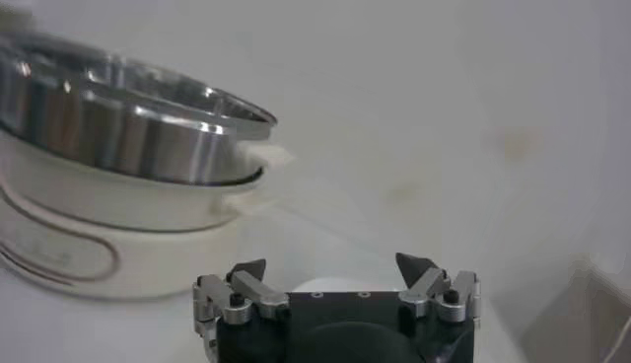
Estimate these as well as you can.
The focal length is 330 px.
Okay, how far behind the steamer at (119, 128) does the spot at (379, 152) sit? Tell me briefly. 44.4 cm.
Okay, how far behind the spot at (21, 347) does the spot at (181, 282) sit? Tell me briefly. 9.0 cm.
Okay, how far behind the spot at (32, 265) does the spot at (578, 46) sit? Tell me briefly. 29.6 cm.
What depth does the camera see the spot at (50, 339) at? Answer in a sentence. I'd say 27.5 cm.
Estimate how far from the lens the spot at (58, 220) is. Tell me briefly. Approximately 28.8 cm.
Quick check: how far is the steamer at (119, 128) from the spot at (578, 46)? Tell me briefly. Roughly 76.3 cm.
